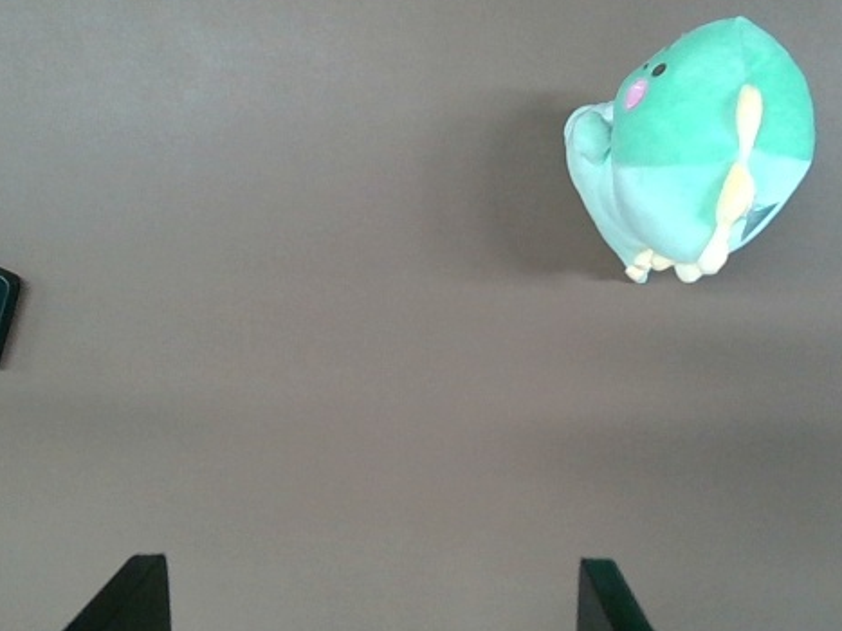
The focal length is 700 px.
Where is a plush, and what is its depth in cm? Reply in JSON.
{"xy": [684, 166], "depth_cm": 35.6}
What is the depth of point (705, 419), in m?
0.561
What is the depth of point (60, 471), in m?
0.600
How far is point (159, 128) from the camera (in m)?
0.534
